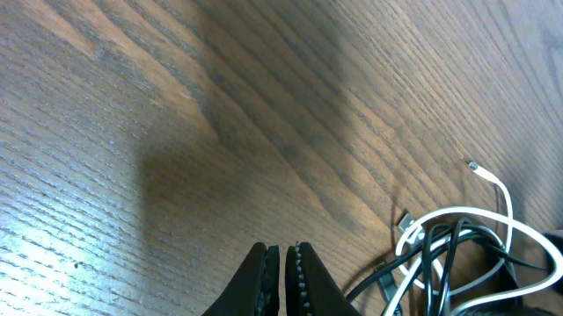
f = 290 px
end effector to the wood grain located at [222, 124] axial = 6 centimetres.
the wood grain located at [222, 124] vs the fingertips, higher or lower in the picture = Higher.
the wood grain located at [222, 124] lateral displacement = Left 3 centimetres.
